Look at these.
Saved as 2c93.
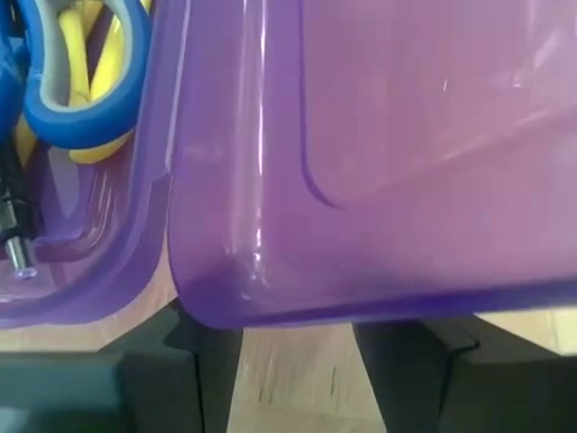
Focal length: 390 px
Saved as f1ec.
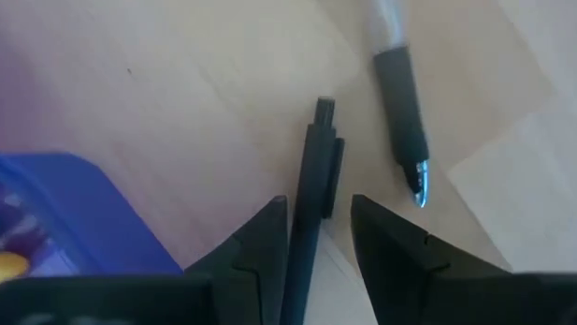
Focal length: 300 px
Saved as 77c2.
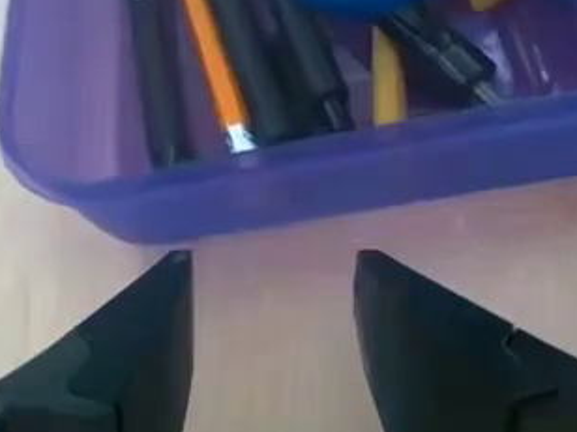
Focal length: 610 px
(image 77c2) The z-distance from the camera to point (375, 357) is 9.9 cm.
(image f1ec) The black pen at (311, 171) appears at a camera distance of 10.4 cm.
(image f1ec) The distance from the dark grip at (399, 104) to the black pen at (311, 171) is 3.7 cm.
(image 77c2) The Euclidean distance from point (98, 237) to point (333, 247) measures 5.7 cm.
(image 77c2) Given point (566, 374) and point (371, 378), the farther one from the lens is point (371, 378).
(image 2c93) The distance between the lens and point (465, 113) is 13.9 cm.
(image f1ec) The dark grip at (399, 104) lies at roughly 10.0 cm from the camera.
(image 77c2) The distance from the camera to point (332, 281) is 13.1 cm.
